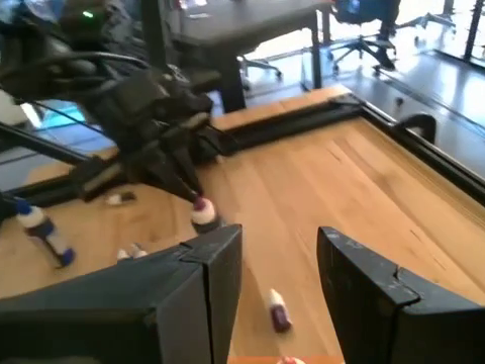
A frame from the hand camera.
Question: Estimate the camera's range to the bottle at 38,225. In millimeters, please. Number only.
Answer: 436

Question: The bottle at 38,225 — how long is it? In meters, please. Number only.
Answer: 0.115

